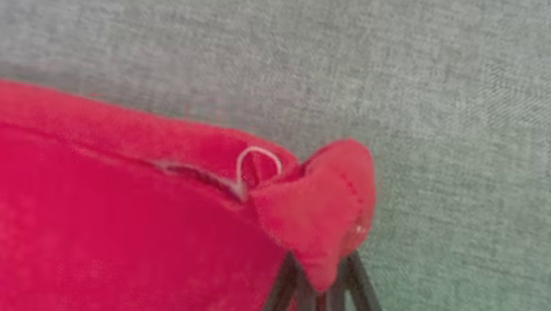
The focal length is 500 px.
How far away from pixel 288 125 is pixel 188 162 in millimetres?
25

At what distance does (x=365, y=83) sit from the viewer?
0.391 ft

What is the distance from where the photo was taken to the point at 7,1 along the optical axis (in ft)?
0.400

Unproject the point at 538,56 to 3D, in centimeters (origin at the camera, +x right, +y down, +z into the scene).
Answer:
(6.7, -2.5, 12.2)

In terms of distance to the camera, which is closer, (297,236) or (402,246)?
(297,236)

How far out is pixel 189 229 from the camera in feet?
0.346

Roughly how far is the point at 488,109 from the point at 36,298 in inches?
4.27

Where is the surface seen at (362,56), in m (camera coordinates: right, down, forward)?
(0.021, -0.024, 0.121)

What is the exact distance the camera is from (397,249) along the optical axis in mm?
112

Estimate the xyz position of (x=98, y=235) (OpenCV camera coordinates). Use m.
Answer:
(-0.036, 0.016, 0.105)

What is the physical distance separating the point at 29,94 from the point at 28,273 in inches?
1.47

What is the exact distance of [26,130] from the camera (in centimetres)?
11.0

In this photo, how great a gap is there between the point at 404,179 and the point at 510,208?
0.085ft

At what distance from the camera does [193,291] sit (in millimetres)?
103

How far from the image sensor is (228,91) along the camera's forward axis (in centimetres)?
11.8

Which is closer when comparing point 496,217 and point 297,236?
point 297,236

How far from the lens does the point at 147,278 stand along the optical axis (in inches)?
4.08

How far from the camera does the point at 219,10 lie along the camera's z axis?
12.2 cm

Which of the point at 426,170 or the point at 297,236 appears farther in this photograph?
the point at 426,170

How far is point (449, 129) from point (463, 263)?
32 mm
